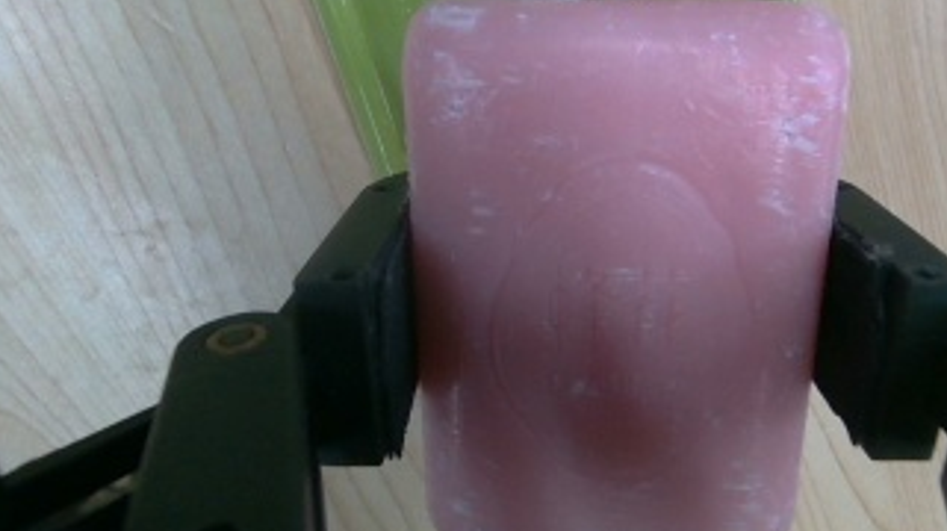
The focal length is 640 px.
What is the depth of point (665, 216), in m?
0.07
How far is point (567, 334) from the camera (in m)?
0.07
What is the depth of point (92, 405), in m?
0.16
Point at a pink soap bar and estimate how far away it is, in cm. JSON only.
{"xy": [626, 119], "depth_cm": 6.9}
